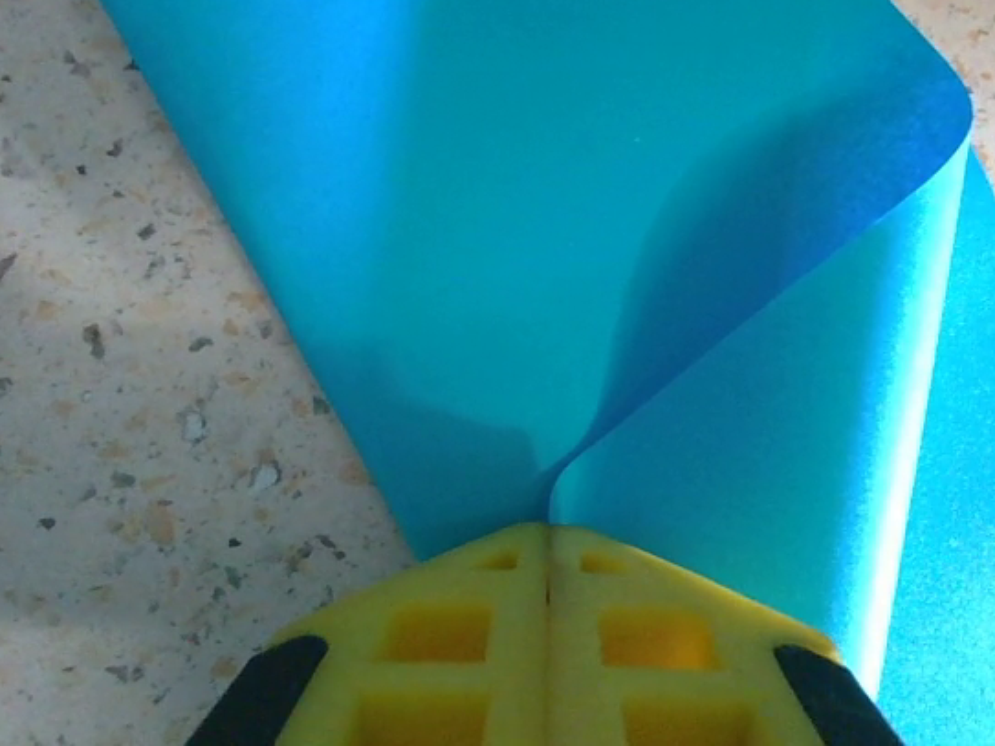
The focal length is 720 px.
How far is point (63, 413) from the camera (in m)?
0.088
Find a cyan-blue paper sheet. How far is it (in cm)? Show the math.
Pixel: (585, 160)
Endpoints: (351, 432), (963, 84)
Size in the image = sqrt((963 - 351)**2 + (432 - 84)**2) = 704 px
Actual size ~ 9.9 cm
Depth = focal length * actual size / size in the image = 720 * 9.9 / 704 = 10.1 cm
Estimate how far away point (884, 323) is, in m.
0.096
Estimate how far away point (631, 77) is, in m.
0.098
